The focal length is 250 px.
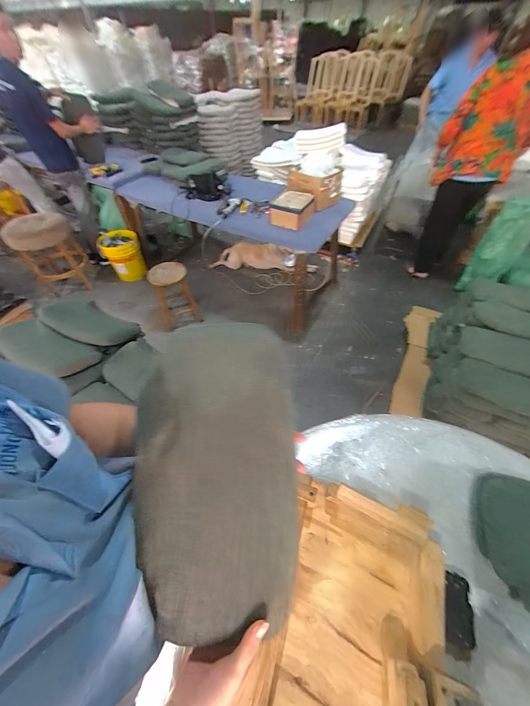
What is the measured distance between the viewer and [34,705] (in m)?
0.15

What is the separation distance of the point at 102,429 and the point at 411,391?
1787 millimetres

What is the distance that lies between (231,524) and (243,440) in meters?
0.12

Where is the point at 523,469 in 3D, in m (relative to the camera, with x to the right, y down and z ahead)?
(0.691, 0.311, 0.663)

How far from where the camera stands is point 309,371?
5.863 feet

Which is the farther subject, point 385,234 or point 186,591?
point 385,234

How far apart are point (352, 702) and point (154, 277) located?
7.071 feet

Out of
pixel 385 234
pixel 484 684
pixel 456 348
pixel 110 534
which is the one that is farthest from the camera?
pixel 385 234

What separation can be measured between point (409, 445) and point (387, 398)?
0.96 m

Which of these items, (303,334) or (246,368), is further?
(303,334)

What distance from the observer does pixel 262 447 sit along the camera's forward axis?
0.37 meters

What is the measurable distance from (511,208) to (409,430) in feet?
6.54

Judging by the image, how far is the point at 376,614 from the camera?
1.628 ft

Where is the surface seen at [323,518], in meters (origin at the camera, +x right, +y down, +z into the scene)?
(0.140, 0.395, 0.592)

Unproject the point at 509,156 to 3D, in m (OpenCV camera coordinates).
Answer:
(1.519, -1.222, 1.539)

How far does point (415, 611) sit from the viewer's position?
0.49m

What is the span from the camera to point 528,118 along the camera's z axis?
4.511 ft

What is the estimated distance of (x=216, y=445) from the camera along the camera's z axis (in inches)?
14.64

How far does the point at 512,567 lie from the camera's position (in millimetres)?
505

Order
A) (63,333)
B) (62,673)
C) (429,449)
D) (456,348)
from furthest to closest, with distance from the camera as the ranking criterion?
(456,348) > (63,333) > (429,449) > (62,673)

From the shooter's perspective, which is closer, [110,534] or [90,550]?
[90,550]

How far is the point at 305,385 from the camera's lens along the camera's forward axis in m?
1.74

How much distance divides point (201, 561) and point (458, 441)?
2.414 ft
